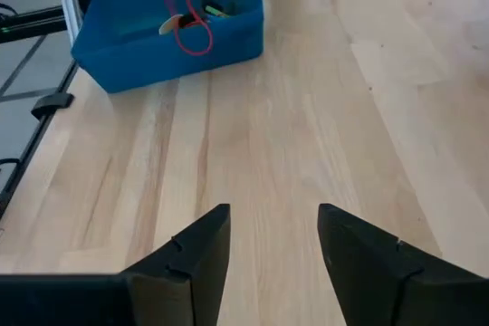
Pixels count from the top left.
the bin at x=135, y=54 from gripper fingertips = 34 centimeters.
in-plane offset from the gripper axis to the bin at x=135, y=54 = Left by 15 centimeters, up by 6 centimeters.
